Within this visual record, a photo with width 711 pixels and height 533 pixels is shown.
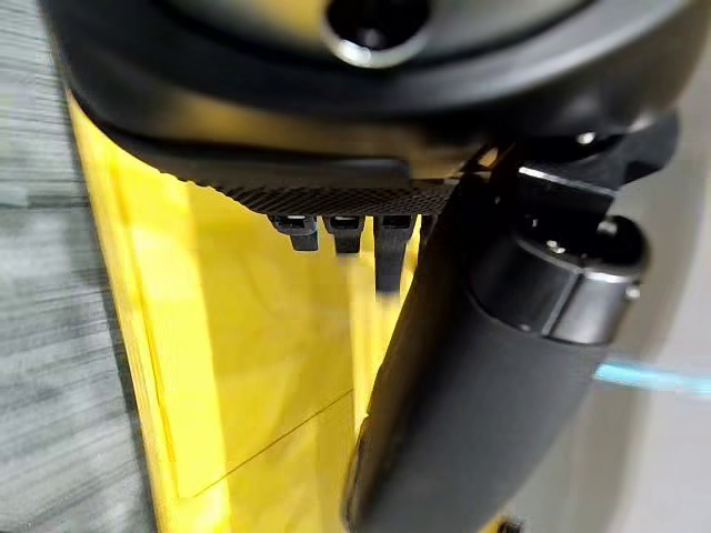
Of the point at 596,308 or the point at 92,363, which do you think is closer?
the point at 596,308

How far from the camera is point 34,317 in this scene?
1.619ft

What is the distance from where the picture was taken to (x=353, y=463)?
9.1 centimetres

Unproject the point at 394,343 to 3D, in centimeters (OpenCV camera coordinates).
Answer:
(0.5, 1.4, 7.3)

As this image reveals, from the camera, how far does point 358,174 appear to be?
0.066 metres

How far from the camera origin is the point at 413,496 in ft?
0.253

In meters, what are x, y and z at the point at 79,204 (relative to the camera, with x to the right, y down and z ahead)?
(-0.459, -0.119, 0.524)

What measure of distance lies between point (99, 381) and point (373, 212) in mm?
684

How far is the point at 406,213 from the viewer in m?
0.099

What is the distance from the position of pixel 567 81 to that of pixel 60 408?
74.4cm

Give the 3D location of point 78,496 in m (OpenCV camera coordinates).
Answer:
(-0.491, 0.359, 0.552)

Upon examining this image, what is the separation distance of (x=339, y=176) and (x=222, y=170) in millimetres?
22

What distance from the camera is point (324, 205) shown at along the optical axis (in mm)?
92

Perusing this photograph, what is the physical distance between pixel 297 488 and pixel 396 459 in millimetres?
735

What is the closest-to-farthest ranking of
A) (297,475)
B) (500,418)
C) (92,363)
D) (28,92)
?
(500,418) < (28,92) < (92,363) < (297,475)

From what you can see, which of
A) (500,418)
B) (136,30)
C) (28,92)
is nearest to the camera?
(136,30)

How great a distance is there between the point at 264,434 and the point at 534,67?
67.4 centimetres

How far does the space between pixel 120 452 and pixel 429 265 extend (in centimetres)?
77.1

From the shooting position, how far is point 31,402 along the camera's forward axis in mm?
497

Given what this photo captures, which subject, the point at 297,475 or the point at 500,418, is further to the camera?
the point at 297,475

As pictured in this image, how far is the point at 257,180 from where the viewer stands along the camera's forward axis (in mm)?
70

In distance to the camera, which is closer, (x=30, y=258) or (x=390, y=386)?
(x=390, y=386)

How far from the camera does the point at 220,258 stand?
1.666 ft
